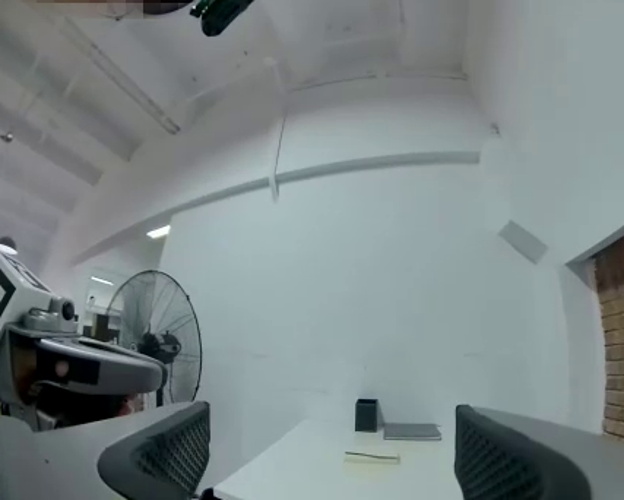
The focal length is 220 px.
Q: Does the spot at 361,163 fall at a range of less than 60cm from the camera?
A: No.
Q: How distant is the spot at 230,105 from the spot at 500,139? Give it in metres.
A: The distance is about 2.640m.
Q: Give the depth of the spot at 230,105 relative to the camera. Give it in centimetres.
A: 240.1cm or so.
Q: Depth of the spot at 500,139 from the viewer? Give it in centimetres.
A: 101.0cm or so.
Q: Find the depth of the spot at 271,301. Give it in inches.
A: Maybe 47.8in.
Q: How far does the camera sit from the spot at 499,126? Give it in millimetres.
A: It's roughly 1087mm from the lens.
